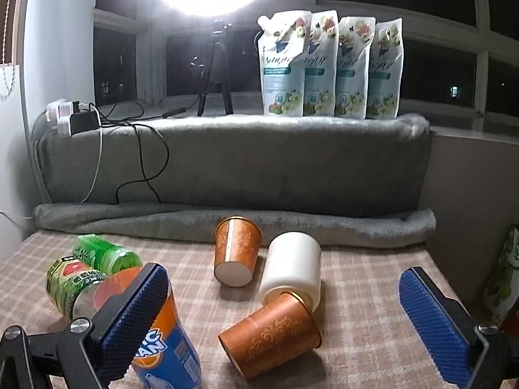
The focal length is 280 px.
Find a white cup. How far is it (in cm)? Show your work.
Position in the image: (292, 271)
Opposite edges: (264, 265), (320, 274)
Size in pixels = √((320 − 264)² + (274 − 265)²) = 57 px
Real size ≈ 6.6 cm
Depth = focal length × real size / size in pixels = 280 × 6.6 / 57 = 32.4 cm
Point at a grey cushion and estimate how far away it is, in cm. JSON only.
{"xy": [235, 169], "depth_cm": 46.3}
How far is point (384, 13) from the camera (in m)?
0.989
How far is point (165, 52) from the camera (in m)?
1.102
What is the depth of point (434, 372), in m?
0.211
